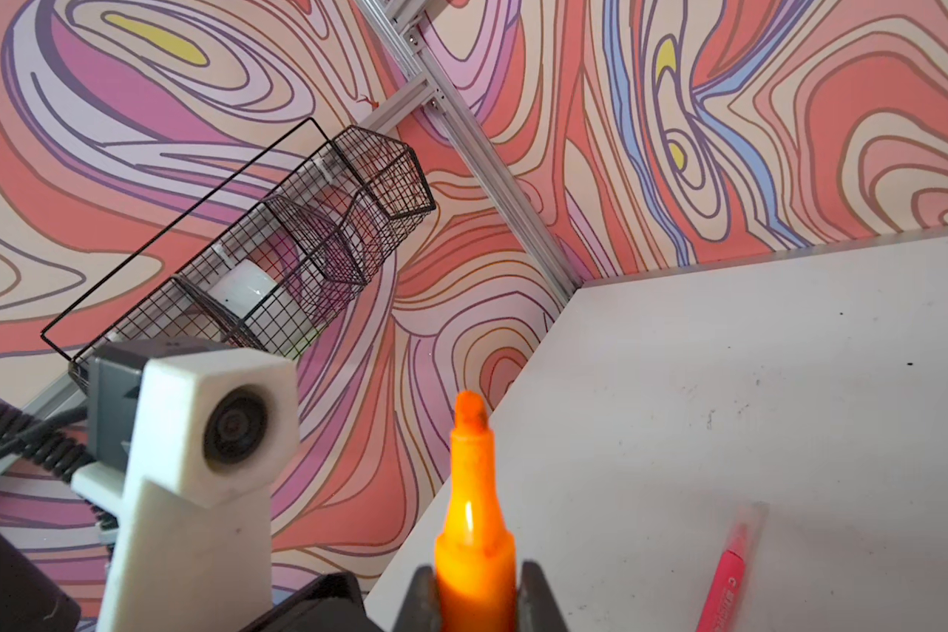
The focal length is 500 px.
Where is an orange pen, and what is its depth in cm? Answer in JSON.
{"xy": [477, 542], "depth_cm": 9.3}
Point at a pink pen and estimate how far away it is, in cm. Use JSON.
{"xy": [718, 613], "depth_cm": 32.5}
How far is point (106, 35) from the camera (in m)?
0.524
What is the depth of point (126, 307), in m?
0.515
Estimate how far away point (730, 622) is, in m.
0.321
